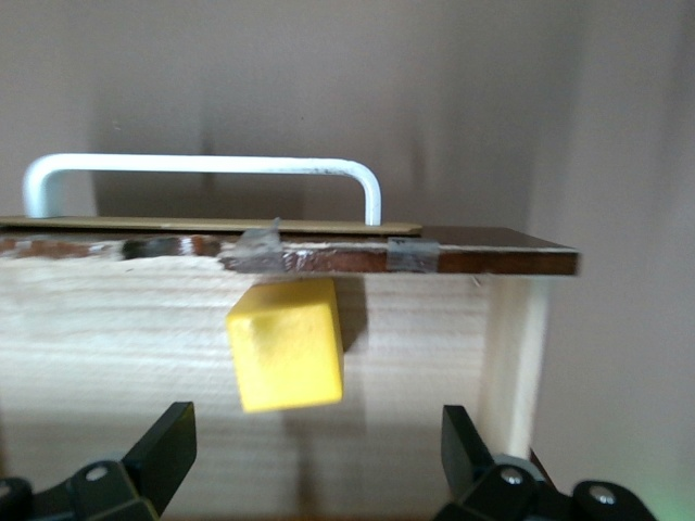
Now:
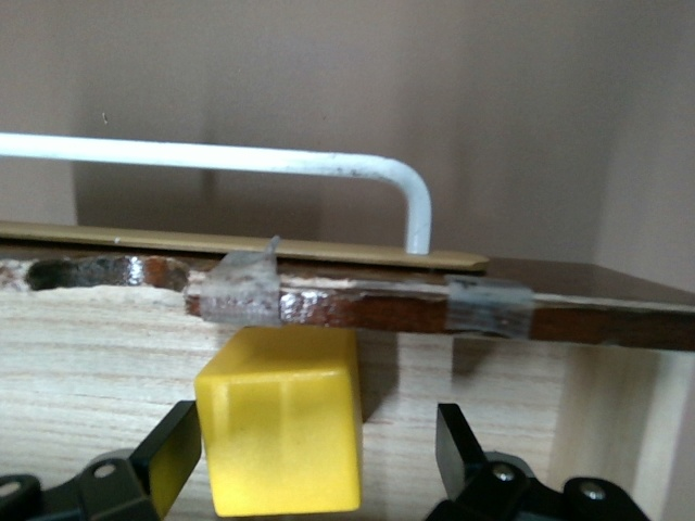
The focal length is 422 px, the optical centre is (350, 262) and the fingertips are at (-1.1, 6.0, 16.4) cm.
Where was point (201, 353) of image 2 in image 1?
[221, 307]
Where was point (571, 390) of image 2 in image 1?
[491, 319]
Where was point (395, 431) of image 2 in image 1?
[368, 357]
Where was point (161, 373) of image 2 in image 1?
[191, 325]
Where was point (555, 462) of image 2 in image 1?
[484, 373]
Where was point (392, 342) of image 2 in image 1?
[361, 291]
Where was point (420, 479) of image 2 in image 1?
[388, 391]
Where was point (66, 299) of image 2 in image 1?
[123, 271]
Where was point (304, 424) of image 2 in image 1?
[301, 344]
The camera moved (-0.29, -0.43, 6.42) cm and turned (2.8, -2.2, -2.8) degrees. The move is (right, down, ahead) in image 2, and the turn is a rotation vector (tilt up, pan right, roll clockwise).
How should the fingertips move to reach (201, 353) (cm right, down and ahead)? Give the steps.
Match in image 1: (221, 307)
Lens distortion: small
Corrected for the turn = (221, 307) rotated by (-2.8, 2.2, 2.8) degrees = (235, 321)
Shift in x = 235 − 201 = 34 px
Pixels from centre = 235 − 350 = -115 px
Depth = (focal length × move right − pixels from centre × move ahead) ÷ shift = (422 × (-0.29) − (-115) × 6.42) ÷ 34 = (-122.38 − (-738.3)) ÷ 34 = 615.92 ÷ 34 = 18.1 cm
Right of the camera = (x − centre x) × depth ÷ focal length = (201 − 350) × 18.1 ÷ 422 = -6.4 cm
Down from the camera = (y − centre y) × depth ÷ focal length = (353 − 262) × 18.1 ÷ 422 = 3.9 cm
From the fingertips = (right, down, depth) − fingertips = (-6.4, 3.9, 18.1) − (-1.1, 6.0, 16.4) = (-5.3, -2.1, 1.7) cm
Is that point where the fingertips would close? no
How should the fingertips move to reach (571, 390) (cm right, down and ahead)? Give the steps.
Match in image 1: (491, 319)
Lens distortion: small
Corrected for the turn = (491, 319) rotated by (-2.8, 2.2, 2.8) degrees = (507, 348)
Shift in x = 507 − 571 = -64 px
Pixels from centre = 507 − 350 = 157 px
Depth = (focal length × move right − pixels from centre × move ahead) ÷ shift = (422 × (-0.29) − 157 × 6.42) ÷ (-64) = (-122.38 − 1007.94) ÷ (-64) = -1130.32 ÷ (-64) = 17.7 cm
Right of the camera = (x − centre x) × depth ÷ focal length = (571 − 350) × 17.7 ÷ 422 = 9.3 cm
Down from the camera = (y − centre y) × depth ÷ focal length = (390 − 262) × 17.7 ÷ 422 = 5.4 cm
From the fingertips = (right, down, depth) − fingertips = (9.3, 5.4, 17.7) − (-1.1, 6.0, 16.4) = (10.4, -0.6, 1.3) cm
Is that point where the fingertips would close? no
